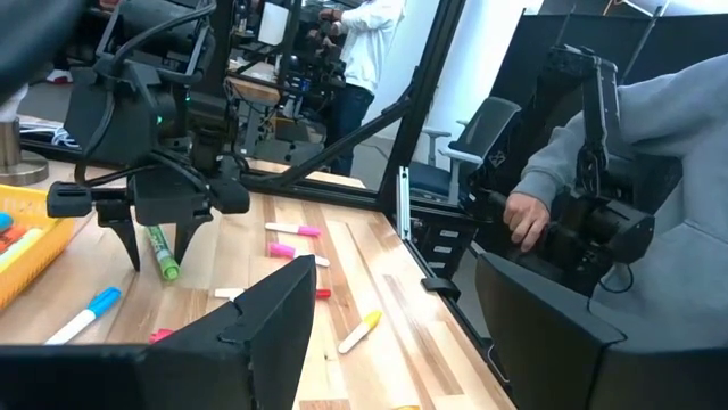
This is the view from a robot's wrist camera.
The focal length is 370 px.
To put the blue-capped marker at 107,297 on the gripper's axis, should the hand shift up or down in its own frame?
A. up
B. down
B
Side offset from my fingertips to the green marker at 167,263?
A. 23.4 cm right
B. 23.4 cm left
B
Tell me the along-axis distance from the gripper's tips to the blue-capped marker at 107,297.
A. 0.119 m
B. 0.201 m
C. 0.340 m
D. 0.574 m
B
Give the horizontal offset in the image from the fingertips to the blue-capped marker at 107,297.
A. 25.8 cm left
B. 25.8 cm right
A
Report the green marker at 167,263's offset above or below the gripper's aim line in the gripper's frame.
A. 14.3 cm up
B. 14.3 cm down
B
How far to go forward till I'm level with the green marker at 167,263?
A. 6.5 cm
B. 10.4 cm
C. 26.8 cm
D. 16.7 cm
C
